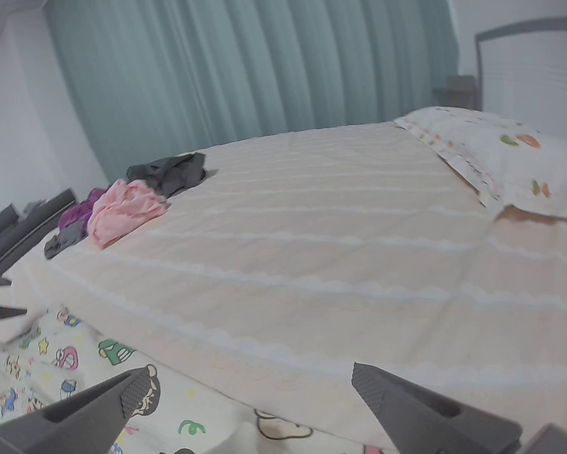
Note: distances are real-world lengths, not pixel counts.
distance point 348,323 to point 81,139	298.2 cm.
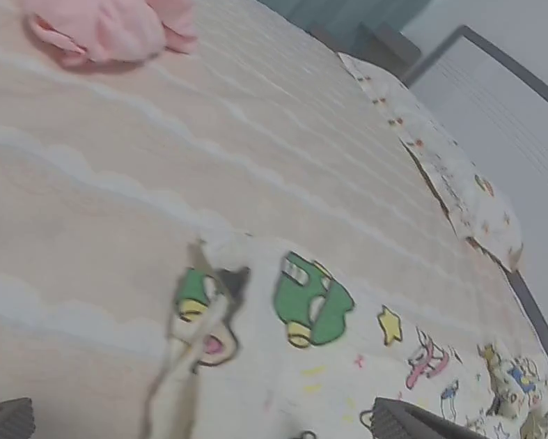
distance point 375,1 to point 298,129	151.2 cm.
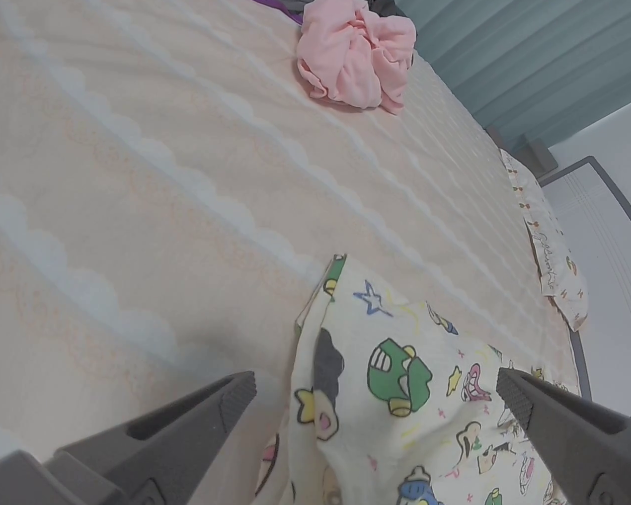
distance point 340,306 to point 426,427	9.5 cm.
